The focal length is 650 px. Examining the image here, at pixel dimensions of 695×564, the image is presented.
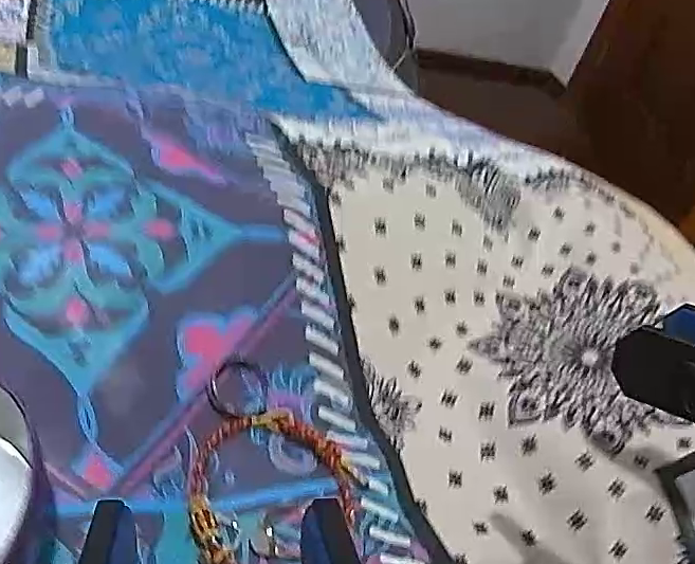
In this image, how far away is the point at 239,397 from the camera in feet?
0.713

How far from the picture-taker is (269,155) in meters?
0.296

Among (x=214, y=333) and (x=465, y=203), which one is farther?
(x=465, y=203)

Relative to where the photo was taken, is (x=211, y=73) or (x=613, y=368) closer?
(x=613, y=368)

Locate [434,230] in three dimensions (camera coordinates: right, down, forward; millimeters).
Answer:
(42, -25, 308)

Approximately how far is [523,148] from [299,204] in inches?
9.03

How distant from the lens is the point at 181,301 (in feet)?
0.734

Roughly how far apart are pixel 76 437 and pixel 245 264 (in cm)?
9.4

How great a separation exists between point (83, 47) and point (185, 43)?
10.1 cm

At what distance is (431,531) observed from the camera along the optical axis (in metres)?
0.205

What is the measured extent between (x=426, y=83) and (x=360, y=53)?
1340 millimetres

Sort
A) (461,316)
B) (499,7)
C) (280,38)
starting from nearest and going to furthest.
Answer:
1. (461,316)
2. (280,38)
3. (499,7)

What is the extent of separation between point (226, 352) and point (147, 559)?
0.081 meters

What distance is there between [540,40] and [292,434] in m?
2.186

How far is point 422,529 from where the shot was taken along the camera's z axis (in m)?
0.204

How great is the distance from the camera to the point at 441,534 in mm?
205

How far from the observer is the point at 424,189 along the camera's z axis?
1.050 ft

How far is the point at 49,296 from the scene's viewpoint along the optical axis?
20.3 cm

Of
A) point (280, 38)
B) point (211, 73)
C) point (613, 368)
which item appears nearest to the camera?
point (613, 368)

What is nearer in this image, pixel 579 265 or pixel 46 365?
pixel 46 365

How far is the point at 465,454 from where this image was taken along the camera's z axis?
0.798 ft

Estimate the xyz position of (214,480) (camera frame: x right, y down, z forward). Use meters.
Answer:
(-0.040, 0.061, 0.191)

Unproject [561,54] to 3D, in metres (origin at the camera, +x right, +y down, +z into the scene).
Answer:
(0.790, -0.819, 2.161)
